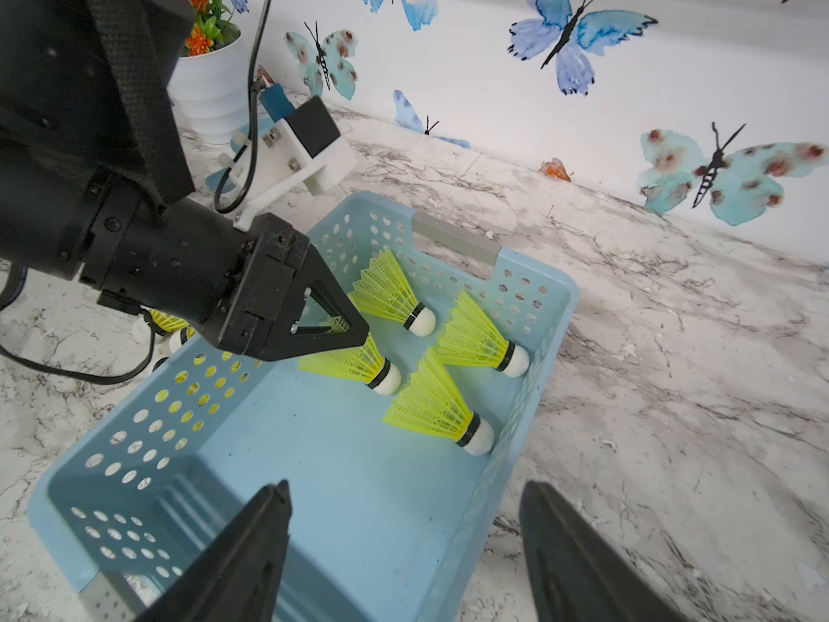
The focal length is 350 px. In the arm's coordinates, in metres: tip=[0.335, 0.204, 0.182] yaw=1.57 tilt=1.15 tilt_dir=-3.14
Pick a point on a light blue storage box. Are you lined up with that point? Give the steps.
Light blue storage box: pixel (395, 499)
Going straight down, the gripper lands at: (400, 571)
Offset right in the picture: about -0.003 m
Offset up in the picture: about 0.039 m
Picture right, in the arm's axes = (cos(yaw), sin(yaw)) = (cos(1.57), sin(1.57)) = (0.001, 1.000)
Picture up, in the arm's axes = (-sin(yaw), cos(yaw)) = (-1.000, 0.001)
Move = offset right * picture right + offset up * picture up = -0.003 * (0.001, 1.000) + 0.039 * (-1.000, 0.001) = (-0.039, -0.003) m
Target = tip + move = (0.335, 0.204) + (-0.039, -0.003) = (0.296, 0.201) m
Distance to move = sqrt((-0.039)^2 + (-0.003)^2) = 0.039 m
Lined up (within 0.02 m)? 0.039 >= 0.02, so no
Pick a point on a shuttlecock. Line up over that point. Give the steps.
Shuttlecock: pixel (381, 294)
Going straight down, the gripper lands at: (400, 571)
Offset right in the picture: about -0.016 m
Offset up in the picture: about 0.181 m
Picture right, in the arm's axes = (cos(yaw), sin(yaw)) = (cos(1.57), sin(1.57)) = (0.001, 1.000)
Picture up, in the arm's axes = (-sin(yaw), cos(yaw)) = (-1.000, 0.001)
Move = offset right * picture right + offset up * picture up = -0.016 * (0.001, 1.000) + 0.181 * (-1.000, 0.001) = (-0.181, -0.016) m
Target = tip + move = (0.335, 0.204) + (-0.181, -0.016) = (0.154, 0.188) m
Distance to move = sqrt((-0.181)^2 + (-0.016)^2) = 0.182 m
Lined up before the move (within 0.02 m)? 0.182 >= 0.02, so no
